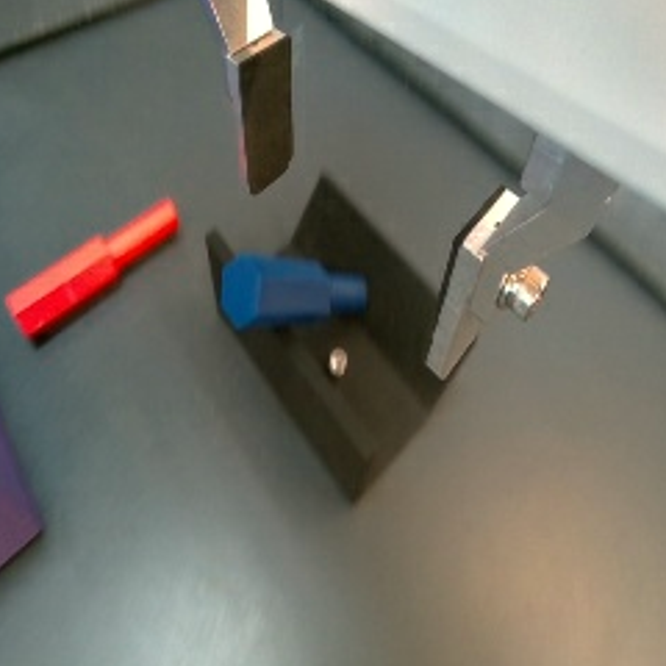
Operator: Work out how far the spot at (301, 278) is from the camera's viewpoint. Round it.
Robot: Approximately 8 inches.
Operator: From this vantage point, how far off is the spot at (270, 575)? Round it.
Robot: Approximately 8 inches.
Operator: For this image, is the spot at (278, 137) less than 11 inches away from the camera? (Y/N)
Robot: Y.
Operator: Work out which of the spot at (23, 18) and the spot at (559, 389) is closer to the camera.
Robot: The spot at (559, 389).
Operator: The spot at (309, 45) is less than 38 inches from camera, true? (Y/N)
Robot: Y.
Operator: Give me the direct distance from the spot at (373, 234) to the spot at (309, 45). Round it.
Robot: Approximately 9 inches.
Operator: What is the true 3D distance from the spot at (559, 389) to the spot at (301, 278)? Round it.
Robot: Approximately 7 inches.
